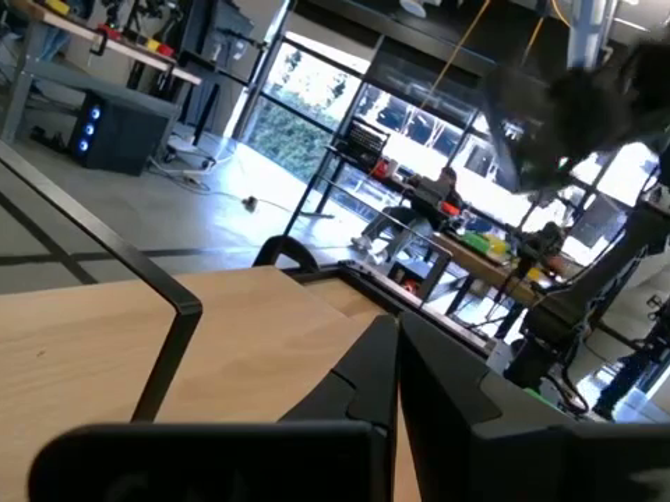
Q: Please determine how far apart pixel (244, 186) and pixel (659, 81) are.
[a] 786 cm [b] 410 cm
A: [b] 410 cm
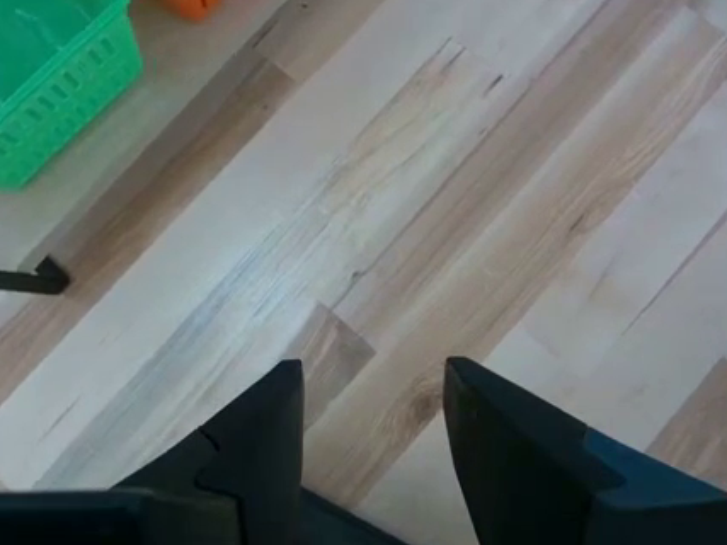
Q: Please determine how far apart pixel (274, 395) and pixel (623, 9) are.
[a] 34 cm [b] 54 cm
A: [a] 34 cm
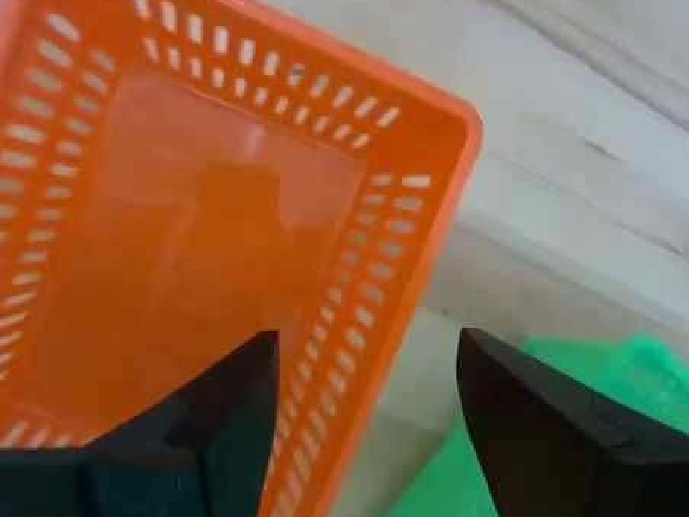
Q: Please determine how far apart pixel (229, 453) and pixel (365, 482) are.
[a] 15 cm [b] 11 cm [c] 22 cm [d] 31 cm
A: [a] 15 cm
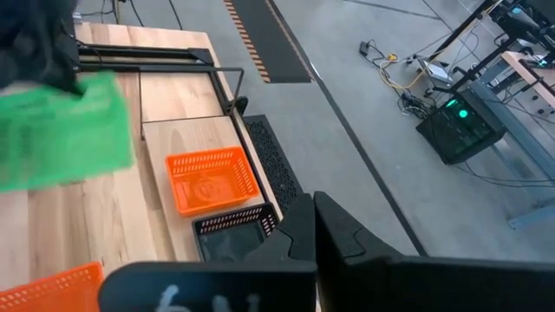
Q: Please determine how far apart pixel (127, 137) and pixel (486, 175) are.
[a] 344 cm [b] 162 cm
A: [a] 344 cm
